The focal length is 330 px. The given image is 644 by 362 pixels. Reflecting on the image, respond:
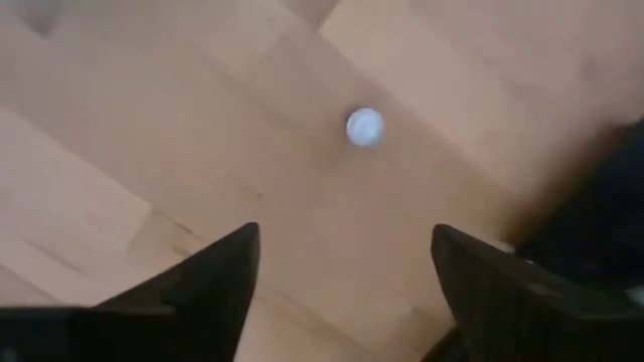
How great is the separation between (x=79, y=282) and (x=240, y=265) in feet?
0.681

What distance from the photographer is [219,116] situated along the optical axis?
19.3cm

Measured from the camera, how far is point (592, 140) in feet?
0.650

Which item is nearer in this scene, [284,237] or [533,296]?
[533,296]

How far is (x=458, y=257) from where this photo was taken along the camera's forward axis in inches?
3.48

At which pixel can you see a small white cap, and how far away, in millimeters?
(364,127), 161 millimeters

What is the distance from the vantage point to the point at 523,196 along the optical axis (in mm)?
207

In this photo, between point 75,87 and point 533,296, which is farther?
point 75,87

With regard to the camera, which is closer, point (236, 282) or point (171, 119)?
point (236, 282)

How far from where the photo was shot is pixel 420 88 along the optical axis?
0.625 ft

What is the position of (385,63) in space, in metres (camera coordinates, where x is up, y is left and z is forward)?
(0.067, -0.037, 0.187)

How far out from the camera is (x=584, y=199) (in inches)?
7.65

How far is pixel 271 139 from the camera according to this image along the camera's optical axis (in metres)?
0.197

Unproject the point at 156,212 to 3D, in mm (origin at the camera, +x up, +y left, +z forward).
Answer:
(-20, 105, 208)

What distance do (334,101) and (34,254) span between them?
22.0 cm

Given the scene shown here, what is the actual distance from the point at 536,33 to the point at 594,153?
0.083 m

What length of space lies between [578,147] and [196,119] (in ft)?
0.762

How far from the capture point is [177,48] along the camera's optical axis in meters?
0.184
